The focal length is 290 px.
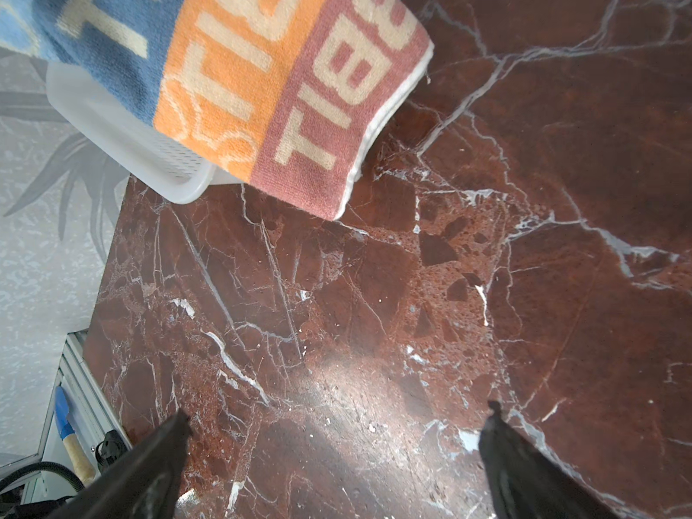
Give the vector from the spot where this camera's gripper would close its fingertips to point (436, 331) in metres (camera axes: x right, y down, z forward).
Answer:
(0.075, 0.001, 0.133)

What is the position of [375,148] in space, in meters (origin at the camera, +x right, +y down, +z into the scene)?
(0.024, -0.089, 0.254)

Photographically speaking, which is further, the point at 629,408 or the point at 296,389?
the point at 296,389

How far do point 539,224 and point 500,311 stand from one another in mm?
60

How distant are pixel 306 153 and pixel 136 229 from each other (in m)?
0.369

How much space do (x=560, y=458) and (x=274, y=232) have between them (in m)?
0.278

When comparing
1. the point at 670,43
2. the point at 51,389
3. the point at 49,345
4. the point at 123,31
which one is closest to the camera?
the point at 123,31

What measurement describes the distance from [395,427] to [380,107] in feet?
0.746

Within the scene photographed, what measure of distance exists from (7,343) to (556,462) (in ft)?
2.489

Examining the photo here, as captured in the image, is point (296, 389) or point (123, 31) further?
point (296, 389)

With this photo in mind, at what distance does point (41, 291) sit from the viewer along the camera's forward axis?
18.38 inches

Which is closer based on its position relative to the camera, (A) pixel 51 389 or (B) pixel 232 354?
(B) pixel 232 354

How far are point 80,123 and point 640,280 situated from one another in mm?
480

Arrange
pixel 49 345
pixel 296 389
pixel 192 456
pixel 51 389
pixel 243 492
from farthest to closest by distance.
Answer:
pixel 51 389, pixel 49 345, pixel 192 456, pixel 243 492, pixel 296 389

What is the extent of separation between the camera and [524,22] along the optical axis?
20.6cm

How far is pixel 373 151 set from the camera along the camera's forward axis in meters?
0.254

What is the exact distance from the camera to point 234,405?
1.055 ft

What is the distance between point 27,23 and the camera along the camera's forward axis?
14.5 cm

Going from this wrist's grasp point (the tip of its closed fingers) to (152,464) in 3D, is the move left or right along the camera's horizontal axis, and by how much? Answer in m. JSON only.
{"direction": "left", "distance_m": 0.043}

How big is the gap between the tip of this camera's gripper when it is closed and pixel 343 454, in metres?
0.199

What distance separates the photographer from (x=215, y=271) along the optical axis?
34.2 centimetres

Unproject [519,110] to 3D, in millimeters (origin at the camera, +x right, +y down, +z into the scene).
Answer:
(117, -95, 206)

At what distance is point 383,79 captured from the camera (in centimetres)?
19.2

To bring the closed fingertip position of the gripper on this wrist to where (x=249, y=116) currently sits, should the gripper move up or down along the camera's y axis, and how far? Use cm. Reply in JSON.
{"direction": "up", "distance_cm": 13.5}

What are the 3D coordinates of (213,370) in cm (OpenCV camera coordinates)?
(-15.9, 12.4, 33.9)

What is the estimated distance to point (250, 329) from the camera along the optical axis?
0.314m

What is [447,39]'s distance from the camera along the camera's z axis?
22.9 cm
